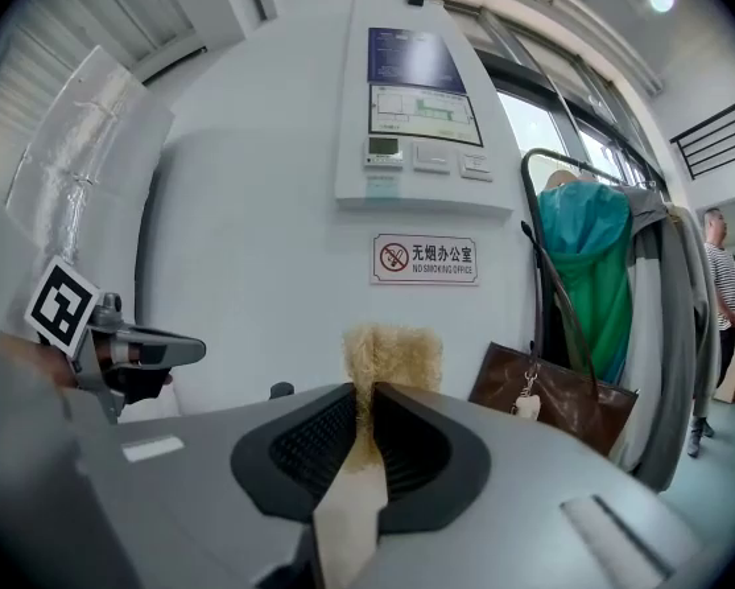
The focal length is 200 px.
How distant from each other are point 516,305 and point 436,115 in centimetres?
53.0

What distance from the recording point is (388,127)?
40.0cm

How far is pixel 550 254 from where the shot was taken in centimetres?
38.0

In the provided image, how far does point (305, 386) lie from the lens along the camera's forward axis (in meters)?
0.425

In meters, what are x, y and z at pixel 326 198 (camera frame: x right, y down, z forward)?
(-0.097, -0.226, 0.439)

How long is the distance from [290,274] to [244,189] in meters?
0.266

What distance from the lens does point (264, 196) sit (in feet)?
1.422

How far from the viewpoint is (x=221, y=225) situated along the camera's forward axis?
42.6 centimetres

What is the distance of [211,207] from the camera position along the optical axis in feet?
1.396

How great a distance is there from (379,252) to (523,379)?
1.366ft

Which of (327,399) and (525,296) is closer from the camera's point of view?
(327,399)

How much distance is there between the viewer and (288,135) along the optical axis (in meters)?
0.436

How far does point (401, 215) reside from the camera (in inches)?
17.41

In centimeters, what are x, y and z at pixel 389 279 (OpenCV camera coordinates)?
(4.9, -3.3, 43.7)

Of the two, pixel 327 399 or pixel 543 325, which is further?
pixel 543 325

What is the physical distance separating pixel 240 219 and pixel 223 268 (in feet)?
0.419

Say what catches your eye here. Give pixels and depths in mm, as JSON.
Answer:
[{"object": "tan bristles", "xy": [395, 354], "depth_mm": 121}]
